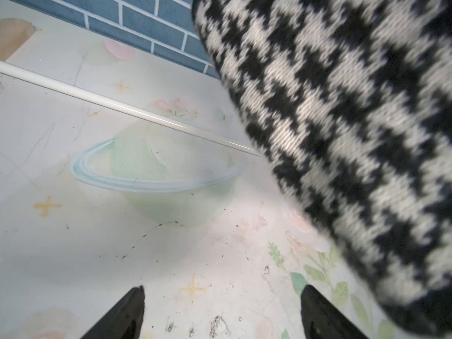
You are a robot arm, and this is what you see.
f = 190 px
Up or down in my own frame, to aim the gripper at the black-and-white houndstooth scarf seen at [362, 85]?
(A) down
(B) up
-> (B) up
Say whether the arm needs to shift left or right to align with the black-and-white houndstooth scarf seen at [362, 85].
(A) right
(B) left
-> (A) right
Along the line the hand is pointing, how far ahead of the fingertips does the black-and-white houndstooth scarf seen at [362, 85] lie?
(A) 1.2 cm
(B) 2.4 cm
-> (B) 2.4 cm
